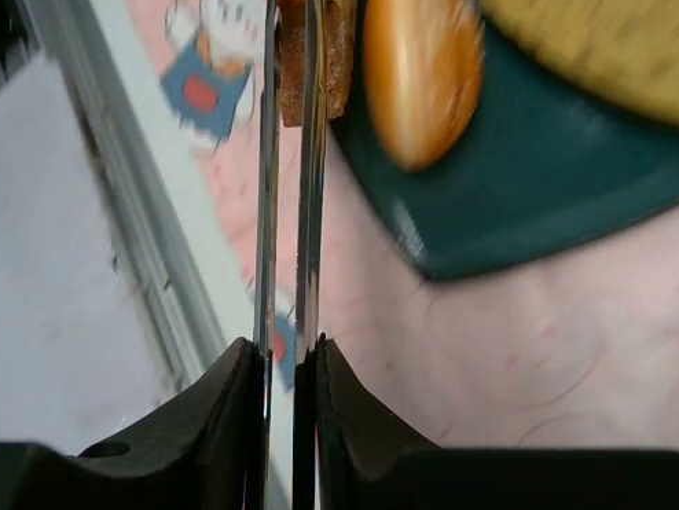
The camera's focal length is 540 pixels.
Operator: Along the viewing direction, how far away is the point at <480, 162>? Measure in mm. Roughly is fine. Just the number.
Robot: 240
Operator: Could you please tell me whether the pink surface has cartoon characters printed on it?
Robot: Yes, it has cartoon characters on it.
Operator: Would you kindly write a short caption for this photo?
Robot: A gripper with slim metal fingers works beside a dark green dish holding food-like items.
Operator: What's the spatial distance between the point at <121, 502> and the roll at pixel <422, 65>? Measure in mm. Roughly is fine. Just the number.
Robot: 201
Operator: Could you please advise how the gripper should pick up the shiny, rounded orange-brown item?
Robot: Grip its sides gently.
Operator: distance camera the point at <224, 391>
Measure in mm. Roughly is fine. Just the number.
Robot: 100
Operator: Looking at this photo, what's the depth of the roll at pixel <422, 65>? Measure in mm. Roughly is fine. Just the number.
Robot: 210
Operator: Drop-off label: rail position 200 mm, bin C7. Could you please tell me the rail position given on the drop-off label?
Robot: The rail position is 200 mm.
